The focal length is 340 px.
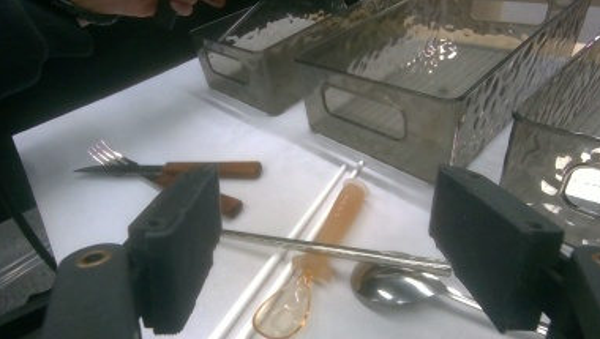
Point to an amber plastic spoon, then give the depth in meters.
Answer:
(313, 273), 0.213 meters

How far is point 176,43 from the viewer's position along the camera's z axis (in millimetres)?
1131

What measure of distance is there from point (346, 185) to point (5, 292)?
1.332 meters

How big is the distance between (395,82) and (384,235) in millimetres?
218

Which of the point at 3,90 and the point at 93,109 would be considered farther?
the point at 93,109

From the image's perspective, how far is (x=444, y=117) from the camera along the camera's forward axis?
0.728 ft

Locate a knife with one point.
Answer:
(174, 167)

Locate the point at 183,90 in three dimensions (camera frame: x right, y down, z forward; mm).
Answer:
(-164, -112, 481)

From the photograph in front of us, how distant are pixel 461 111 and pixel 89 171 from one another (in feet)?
1.155

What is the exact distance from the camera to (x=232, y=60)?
0.384 meters

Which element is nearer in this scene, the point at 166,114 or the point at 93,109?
the point at 166,114

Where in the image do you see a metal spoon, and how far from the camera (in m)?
(390, 284), 0.203 m

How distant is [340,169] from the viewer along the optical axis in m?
0.295

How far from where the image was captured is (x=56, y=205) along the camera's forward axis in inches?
12.79

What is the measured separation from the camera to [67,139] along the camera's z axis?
42.5 cm

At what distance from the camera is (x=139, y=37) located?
1062mm

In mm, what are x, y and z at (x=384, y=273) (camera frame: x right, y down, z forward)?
(51, 63, 209)

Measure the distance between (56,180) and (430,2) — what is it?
47.3 cm

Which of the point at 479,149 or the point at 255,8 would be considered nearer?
the point at 479,149

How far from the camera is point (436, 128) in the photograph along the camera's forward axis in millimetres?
230
